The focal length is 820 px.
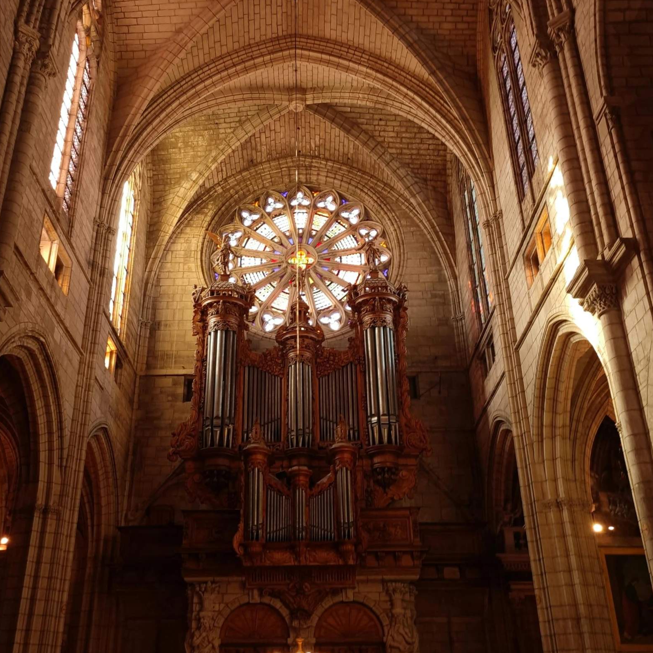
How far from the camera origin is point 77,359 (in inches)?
563

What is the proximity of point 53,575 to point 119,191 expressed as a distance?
759 cm

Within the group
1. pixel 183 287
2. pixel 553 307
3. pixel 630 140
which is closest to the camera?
pixel 630 140

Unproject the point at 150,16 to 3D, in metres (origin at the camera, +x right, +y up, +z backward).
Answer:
(-3.56, 6.29, -16.43)

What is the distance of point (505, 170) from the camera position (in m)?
15.3

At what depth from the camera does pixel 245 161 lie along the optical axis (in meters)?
21.8

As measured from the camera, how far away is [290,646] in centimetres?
1460

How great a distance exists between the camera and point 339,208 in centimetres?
2202

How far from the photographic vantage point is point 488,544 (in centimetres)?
1665

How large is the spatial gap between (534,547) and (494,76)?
8.97 metres

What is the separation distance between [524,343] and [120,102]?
31.1 feet

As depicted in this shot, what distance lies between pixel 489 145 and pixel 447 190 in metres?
4.46

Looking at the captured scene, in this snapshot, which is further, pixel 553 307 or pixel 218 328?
pixel 218 328

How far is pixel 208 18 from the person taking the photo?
16317 mm

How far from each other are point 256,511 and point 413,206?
9.97m

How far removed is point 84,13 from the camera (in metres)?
15.2

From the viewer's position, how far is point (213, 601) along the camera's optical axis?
48.8 ft

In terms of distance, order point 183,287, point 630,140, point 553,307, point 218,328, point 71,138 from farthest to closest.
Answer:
point 183,287 → point 218,328 → point 71,138 → point 553,307 → point 630,140

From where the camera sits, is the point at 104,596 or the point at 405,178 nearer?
the point at 104,596

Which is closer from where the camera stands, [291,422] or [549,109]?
[549,109]

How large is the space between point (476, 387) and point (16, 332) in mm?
10356

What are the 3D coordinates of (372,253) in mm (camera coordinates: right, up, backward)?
(1056, 1683, -18970)

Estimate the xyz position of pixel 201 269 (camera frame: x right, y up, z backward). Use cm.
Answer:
(-316, 144, -2080)
